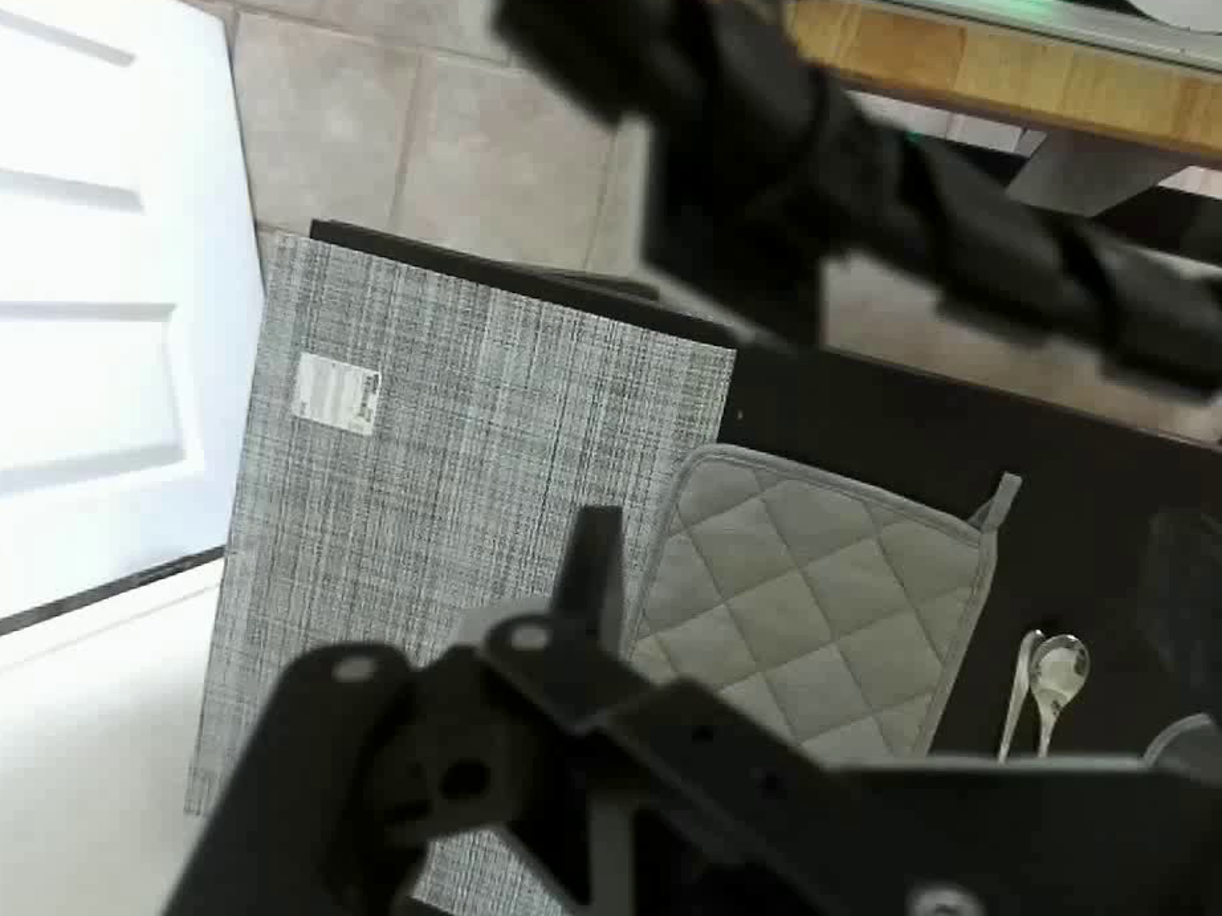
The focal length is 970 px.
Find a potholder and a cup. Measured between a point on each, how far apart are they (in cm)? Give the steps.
Potholder: at (825, 598), depth ~ 61.9 cm
Cup: at (1200, 750), depth ~ 58.3 cm
Difference across the image ~ 23.6 cm
Depth difference = 61.9 - 58.3 = 3.6 cm
Distance = sqrt(difference across the image**2 + depth difference**2) = sqrt(23.6**2 + 3.6**2) = 23.9 cm
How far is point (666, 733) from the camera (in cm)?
9.1
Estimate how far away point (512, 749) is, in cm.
11.3
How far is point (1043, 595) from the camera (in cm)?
59.6
